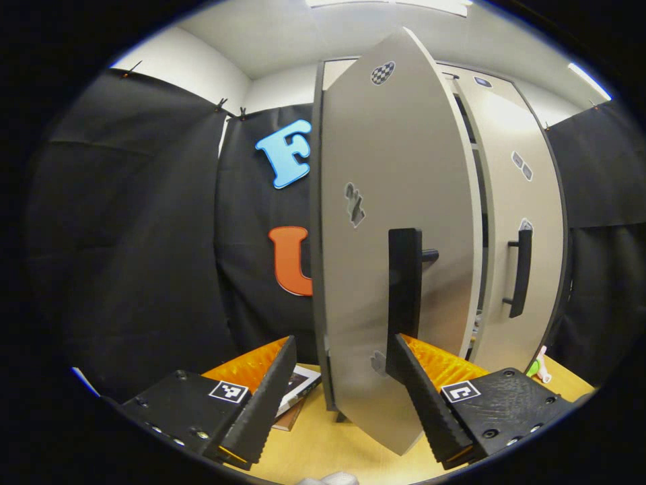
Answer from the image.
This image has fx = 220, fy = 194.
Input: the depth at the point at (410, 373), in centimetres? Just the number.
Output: 9.2
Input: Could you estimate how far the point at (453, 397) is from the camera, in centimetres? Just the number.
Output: 5.1
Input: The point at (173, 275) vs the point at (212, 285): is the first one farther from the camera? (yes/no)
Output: No.
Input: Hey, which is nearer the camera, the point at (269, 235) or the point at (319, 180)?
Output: point at (319, 180)
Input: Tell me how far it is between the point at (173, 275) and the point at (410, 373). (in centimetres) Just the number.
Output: 81.9
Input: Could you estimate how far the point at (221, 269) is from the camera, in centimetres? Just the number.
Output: 88.7
